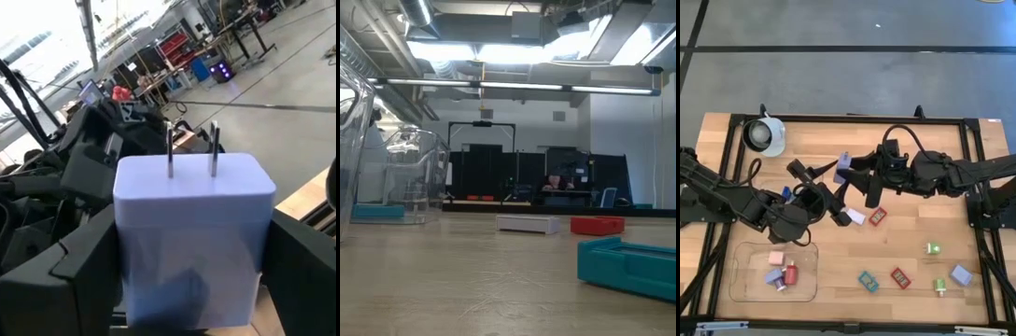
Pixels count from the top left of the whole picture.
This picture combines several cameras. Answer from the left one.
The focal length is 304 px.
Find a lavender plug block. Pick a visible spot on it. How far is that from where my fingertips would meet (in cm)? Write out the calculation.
Where the fingertips would meet: pixel (193, 218), depth ≈ 10.9 cm
Lavender plug block: pixel (192, 232), depth ≈ 8.7 cm
Forward = object depth - fingertip depth = 8.7 - 10.9 = -2.2 cm
Right of the fingertips ≈ -0.2 cm
Down from the fingertips ≈ 0.0 cm
Distance = sqrt(forward^2 + right^2 + down^2) = sqrt((-2.2)^2 + (-0.2)^2 + 0.0^2) = 2.2 cm
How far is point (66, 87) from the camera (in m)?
5.314
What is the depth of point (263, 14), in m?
5.886
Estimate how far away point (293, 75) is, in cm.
437.3
